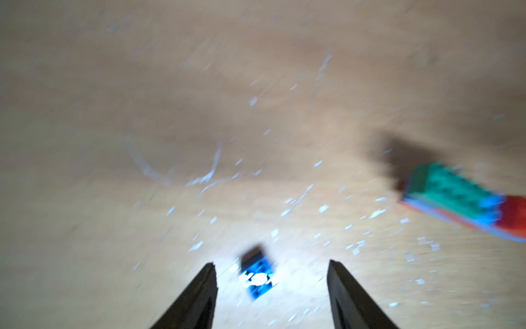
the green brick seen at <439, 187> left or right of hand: right
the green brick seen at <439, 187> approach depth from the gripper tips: 9cm
